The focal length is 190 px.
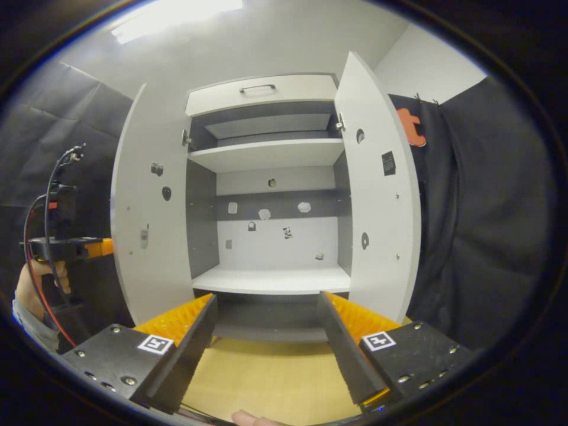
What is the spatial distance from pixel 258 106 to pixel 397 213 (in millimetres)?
501

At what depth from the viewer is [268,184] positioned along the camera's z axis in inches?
26.09

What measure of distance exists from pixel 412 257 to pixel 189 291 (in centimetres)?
52.2

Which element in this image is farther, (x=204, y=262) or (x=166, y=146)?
(x=204, y=262)

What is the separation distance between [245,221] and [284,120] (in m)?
0.438

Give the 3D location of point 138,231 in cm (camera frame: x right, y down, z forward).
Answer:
(-27.2, 3.9, 27.9)

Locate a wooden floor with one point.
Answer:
(265, 378)

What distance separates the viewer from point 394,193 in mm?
241

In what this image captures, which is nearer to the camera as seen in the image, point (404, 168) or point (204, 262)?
point (404, 168)

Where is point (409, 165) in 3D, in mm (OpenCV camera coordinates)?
(161, -69, 197)

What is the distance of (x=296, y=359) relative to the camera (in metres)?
0.410

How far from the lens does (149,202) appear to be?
1.038 ft

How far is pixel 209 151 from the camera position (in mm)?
468

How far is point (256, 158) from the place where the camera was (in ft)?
1.814

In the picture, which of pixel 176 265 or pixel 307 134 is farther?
pixel 307 134

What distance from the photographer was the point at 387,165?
0.251 m

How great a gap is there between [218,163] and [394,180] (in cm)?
51.1

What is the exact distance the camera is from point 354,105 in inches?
12.73
